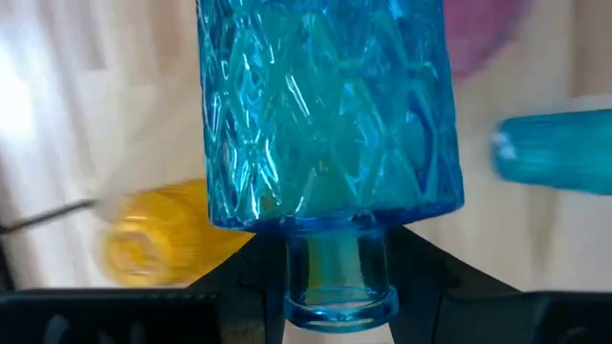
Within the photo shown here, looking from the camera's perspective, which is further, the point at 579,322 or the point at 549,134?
the point at 549,134

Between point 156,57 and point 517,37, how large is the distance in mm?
346

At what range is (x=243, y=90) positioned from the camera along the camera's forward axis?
0.231 ft

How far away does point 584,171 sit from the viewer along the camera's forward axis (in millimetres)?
235

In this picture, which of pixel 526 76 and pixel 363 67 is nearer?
pixel 363 67

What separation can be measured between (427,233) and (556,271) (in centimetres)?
13.1

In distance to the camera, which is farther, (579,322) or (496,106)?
(496,106)

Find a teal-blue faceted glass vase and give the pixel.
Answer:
[329,124]

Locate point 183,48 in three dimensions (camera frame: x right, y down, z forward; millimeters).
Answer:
(-126, -128, 311)

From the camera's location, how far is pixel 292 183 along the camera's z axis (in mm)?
66

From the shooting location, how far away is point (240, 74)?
0.071 meters

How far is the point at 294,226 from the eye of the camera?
0.067 metres

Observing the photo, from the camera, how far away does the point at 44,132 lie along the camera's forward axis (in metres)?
0.345

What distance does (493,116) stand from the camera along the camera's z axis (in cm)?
28.6

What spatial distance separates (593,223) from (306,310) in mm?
350

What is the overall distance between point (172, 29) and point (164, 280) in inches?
9.65

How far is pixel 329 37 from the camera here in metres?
0.067

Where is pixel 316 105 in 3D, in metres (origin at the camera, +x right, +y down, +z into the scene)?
(0.002, -0.015, 0.067)
